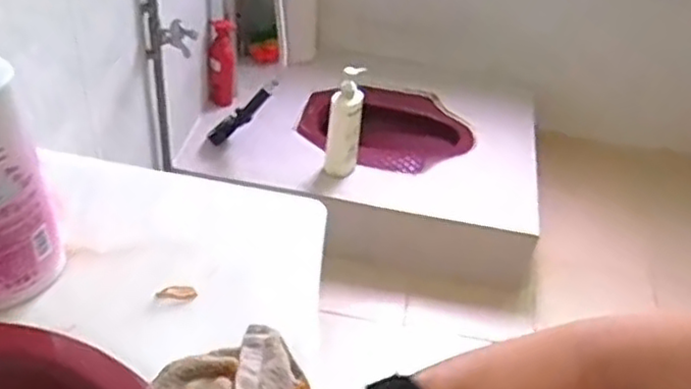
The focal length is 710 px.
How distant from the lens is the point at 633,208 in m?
2.27

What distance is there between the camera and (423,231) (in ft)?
5.72

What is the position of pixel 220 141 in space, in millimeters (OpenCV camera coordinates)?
(-314, -135, 1794)

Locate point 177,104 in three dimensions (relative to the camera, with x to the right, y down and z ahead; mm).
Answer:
(-380, -204, 1618)

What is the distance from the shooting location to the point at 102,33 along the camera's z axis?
1277 millimetres

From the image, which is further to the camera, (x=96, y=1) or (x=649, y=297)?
(x=649, y=297)

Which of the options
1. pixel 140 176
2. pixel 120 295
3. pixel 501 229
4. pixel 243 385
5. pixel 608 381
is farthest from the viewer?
pixel 501 229

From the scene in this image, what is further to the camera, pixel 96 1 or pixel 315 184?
pixel 315 184

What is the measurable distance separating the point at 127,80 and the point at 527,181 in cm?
102.5

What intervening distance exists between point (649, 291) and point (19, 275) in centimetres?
154.2

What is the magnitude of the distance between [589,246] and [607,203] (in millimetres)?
583

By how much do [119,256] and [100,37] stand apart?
29.01 inches

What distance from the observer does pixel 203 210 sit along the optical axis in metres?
0.72

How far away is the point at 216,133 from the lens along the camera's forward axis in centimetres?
179.2

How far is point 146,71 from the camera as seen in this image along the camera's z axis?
145.2 centimetres

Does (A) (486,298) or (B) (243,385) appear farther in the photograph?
(A) (486,298)

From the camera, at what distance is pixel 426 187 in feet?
5.86

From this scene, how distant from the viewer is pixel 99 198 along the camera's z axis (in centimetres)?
72.8

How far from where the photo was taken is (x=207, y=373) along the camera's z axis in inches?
21.31

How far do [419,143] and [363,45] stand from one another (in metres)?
0.52

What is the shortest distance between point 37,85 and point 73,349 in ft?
2.14

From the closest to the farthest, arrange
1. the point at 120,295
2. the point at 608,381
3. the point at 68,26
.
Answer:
the point at 608,381 < the point at 120,295 < the point at 68,26

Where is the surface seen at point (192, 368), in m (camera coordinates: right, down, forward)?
(-0.115, 0.131, 0.537)
